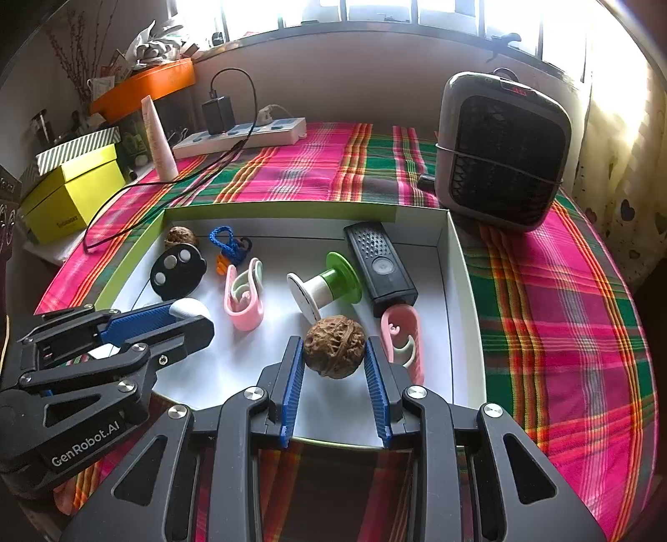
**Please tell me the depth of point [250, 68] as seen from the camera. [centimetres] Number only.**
40.5

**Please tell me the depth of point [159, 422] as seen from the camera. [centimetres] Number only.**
5.7

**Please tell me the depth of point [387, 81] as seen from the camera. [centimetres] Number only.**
38.7

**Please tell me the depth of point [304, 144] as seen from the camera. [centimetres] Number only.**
34.1

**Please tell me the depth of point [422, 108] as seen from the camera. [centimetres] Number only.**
40.7

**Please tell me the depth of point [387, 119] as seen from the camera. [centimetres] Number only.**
44.5

